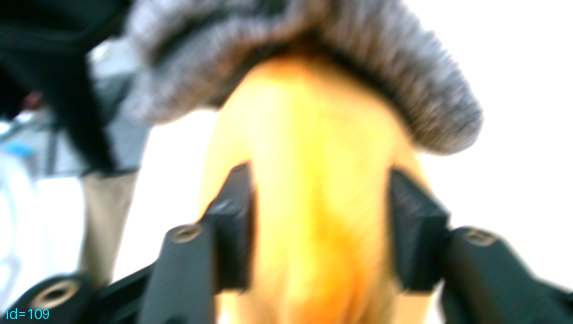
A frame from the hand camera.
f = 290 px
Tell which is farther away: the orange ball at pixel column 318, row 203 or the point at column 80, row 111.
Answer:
the point at column 80, row 111
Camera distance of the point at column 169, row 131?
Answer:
approximately 262 mm
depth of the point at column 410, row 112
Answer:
approximately 97 mm
